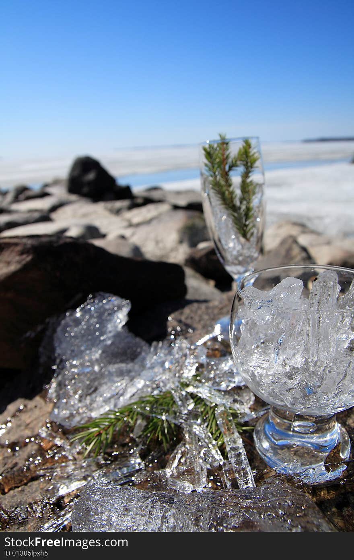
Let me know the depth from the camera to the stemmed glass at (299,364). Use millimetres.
That's 289 millimetres.
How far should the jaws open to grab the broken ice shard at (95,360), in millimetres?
My estimate is 68 millimetres.
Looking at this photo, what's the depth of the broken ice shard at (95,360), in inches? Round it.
The depth is 18 inches.
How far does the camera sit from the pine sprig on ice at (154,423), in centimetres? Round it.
I'd estimate 36 centimetres.
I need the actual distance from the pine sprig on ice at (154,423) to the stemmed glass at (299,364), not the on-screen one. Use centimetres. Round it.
11 centimetres or so.
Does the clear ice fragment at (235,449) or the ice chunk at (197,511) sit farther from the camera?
The clear ice fragment, by depth.
